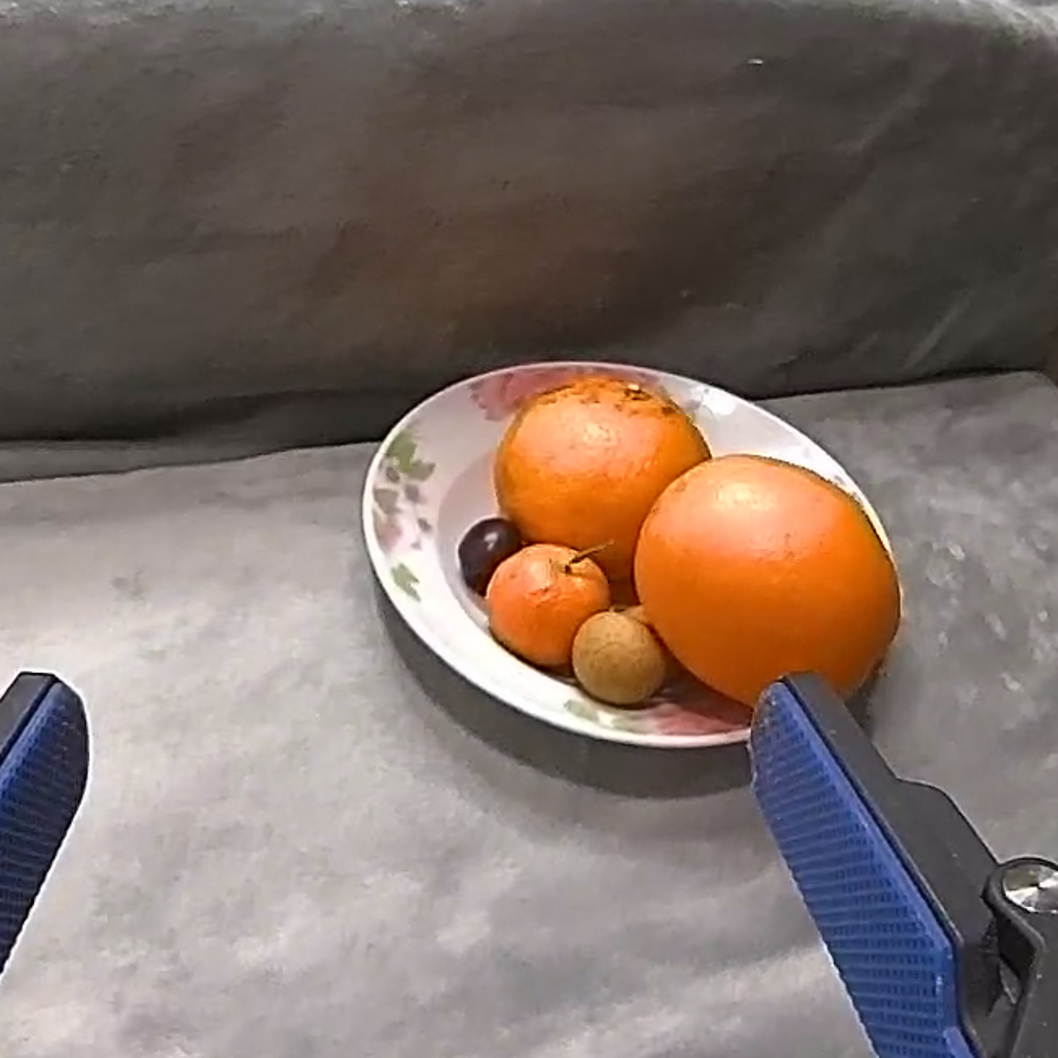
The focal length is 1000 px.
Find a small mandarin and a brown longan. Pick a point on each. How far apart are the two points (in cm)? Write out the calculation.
Small mandarin: at (546, 605), depth ≈ 28.3 cm
Brown longan: at (620, 657), depth ≈ 26.5 cm
Offset across the image ≈ 2.2 cm
Depth offset = 28.3 − 26.5 = 1.8 cm
Straight-line distance = √(offset across the image² + depth offset²) = √(2.2² + 1.8²) = 2.8 cm
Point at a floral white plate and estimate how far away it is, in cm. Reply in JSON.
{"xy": [421, 595], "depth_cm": 29.3}
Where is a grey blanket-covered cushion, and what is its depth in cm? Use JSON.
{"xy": [195, 147], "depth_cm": 30.1}
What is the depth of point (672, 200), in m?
0.365
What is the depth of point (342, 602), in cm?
31.9
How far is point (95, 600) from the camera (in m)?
0.309
